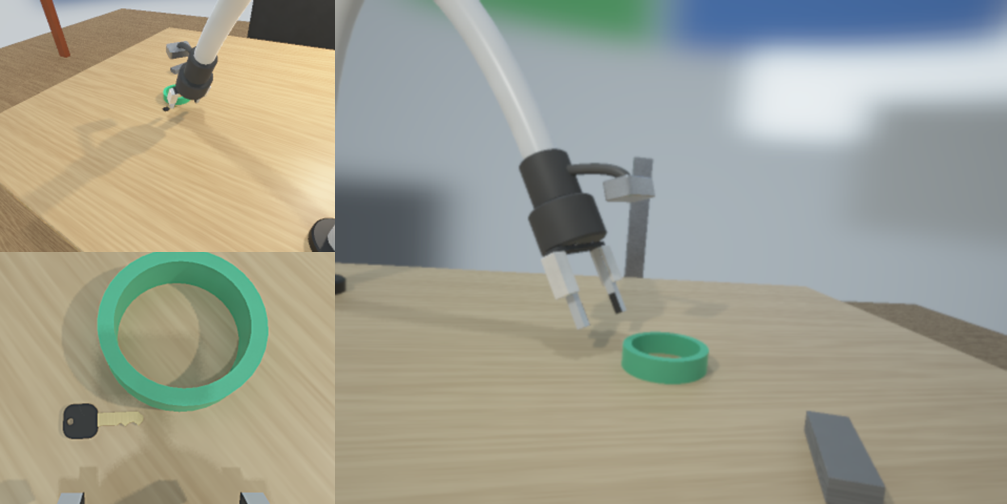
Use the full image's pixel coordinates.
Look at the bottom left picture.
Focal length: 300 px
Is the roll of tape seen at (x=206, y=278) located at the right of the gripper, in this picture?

yes

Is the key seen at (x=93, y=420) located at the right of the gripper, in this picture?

no

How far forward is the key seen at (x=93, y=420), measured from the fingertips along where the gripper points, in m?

0.044 metres

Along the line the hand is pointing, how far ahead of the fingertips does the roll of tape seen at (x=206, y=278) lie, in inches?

3.0 inches

